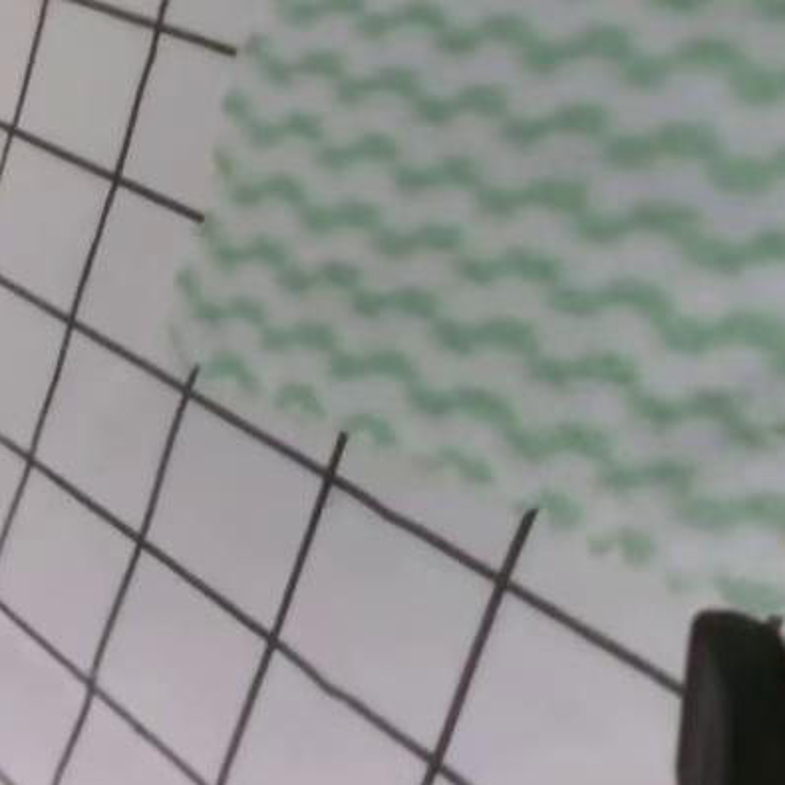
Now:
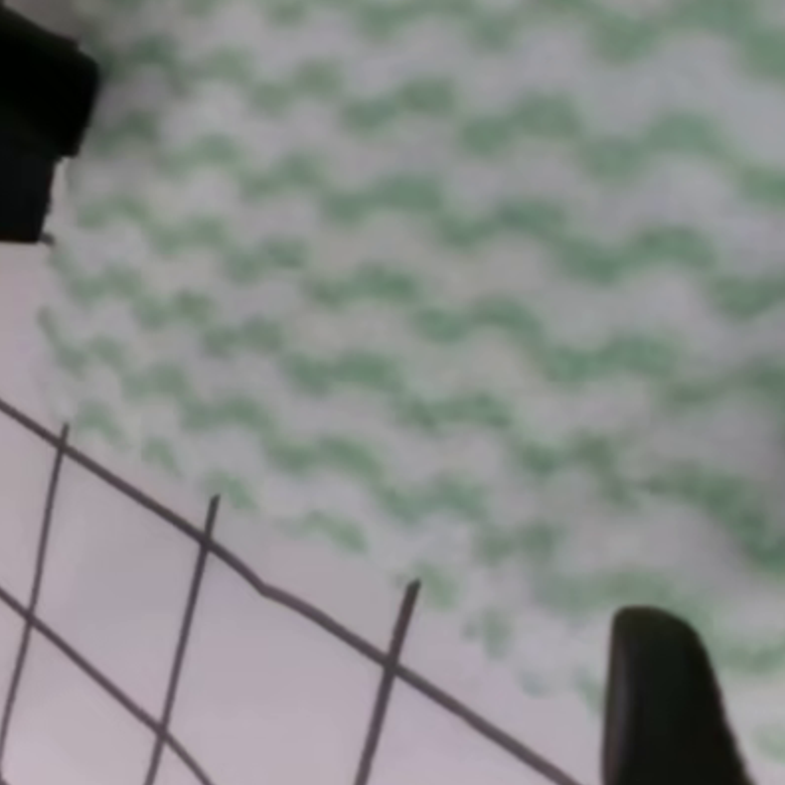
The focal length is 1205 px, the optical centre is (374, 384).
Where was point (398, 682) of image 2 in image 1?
[508, 596]
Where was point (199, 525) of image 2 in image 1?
[324, 463]
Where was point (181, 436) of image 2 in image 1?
[324, 381]
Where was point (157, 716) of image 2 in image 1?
[269, 626]
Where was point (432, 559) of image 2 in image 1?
[557, 490]
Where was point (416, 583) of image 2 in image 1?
[533, 512]
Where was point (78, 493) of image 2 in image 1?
[201, 434]
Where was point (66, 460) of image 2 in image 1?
[191, 404]
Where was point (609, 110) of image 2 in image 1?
[743, 140]
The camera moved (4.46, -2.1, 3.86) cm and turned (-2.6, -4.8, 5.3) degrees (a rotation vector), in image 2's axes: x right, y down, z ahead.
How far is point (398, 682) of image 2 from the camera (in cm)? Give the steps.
Match in image 1: (508, 596)
Lens distortion: small
Without the rotation = (508, 596) rotated by (2.6, 4.8, -5.3) degrees = (627, 525)
Parallax in x = 627 - 398 = 229 px
Pixels from centre = 627 - 374 = 253 px
Depth = (focal length * move right - pixels from centre * move ahead) / parallax = (1205 * 4.46 - 253 * 3.86) / 229 = (5374.3 - 976.58) / 229 = 4397.72 / 229 = 19.2 cm
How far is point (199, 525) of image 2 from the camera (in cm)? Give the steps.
Match in image 1: (324, 463)
Lens distortion: small
Without the rotation = (324, 463) rotated by (2.6, 4.8, -5.3) degrees = (430, 408)
Parallax in x = 430 - 199 = 231 px
Pixels from centre = 430 - 374 = 56 px
Depth = (focal length * move right - pixels from centre * move ahead) / parallax = (1205 * 4.46 - 56 * 3.86) / 231 = (5374.3 - 216.16) / 231 = 5158.14 / 231 = 22.3 cm
